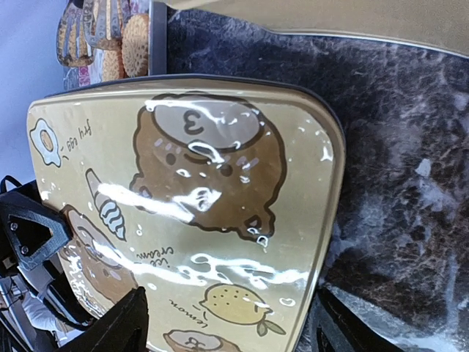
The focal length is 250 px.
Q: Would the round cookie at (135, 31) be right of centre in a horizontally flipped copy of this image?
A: Yes
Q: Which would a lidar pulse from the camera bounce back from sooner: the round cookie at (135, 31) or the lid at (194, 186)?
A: The lid
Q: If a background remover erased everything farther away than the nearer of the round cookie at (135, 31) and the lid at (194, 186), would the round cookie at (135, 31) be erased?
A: Yes
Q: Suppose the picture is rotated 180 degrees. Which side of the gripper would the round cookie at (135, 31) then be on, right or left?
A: Right
